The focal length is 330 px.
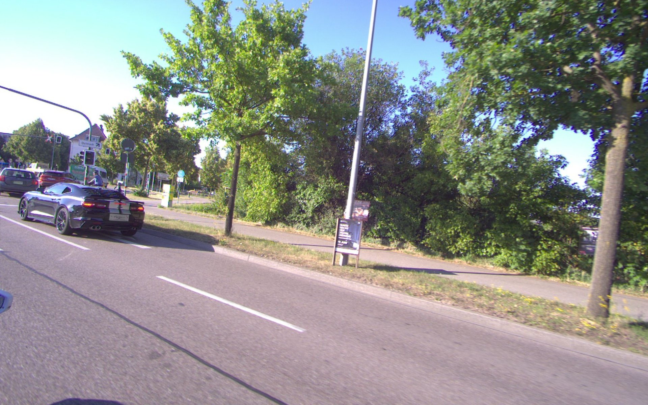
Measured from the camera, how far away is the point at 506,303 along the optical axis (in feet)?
22.7

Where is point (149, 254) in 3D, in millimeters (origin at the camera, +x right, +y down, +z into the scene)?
(-4152, 978, 7843)

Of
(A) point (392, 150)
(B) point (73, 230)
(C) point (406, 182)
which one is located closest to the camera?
(B) point (73, 230)

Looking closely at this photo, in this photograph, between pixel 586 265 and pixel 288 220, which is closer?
pixel 586 265

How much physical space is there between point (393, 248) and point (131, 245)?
9167 mm

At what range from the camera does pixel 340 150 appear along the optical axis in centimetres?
1516

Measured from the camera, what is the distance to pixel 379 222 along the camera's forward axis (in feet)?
46.0

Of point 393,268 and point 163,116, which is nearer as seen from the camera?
point 393,268

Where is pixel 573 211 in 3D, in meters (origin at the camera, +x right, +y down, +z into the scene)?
(7.69, -0.02, 10.33)

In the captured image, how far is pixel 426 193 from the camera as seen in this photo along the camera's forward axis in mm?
13764

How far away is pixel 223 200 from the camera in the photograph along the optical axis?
22.1 metres

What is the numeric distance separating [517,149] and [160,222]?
42.2 feet

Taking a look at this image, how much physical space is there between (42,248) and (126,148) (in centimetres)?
1161

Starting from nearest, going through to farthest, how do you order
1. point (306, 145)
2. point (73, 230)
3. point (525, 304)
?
point (525, 304) → point (73, 230) → point (306, 145)

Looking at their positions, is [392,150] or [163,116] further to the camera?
[163,116]

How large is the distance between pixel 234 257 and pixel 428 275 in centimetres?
525

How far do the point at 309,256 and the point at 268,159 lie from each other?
8.16 metres

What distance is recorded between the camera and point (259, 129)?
11.3m

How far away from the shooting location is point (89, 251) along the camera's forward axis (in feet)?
23.8

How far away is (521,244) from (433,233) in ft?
9.13

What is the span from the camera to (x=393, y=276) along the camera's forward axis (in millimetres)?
8444

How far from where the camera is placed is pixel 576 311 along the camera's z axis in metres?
6.90

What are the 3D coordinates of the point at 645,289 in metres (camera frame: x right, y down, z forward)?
(9.20, 2.16, 9.58)
